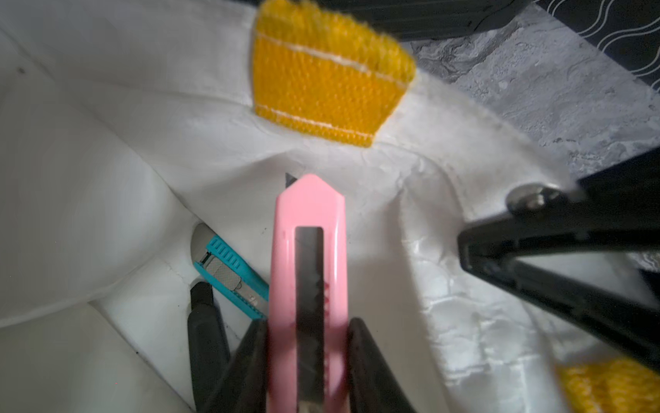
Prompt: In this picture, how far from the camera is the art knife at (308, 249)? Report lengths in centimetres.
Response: Approximately 9.2 centimetres.

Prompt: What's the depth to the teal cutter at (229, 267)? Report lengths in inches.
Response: Approximately 9.3 inches.

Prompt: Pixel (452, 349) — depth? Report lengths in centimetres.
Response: Approximately 10.8 centimetres.

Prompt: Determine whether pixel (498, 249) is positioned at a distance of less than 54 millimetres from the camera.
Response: No.

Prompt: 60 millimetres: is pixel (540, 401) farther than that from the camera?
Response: Yes.

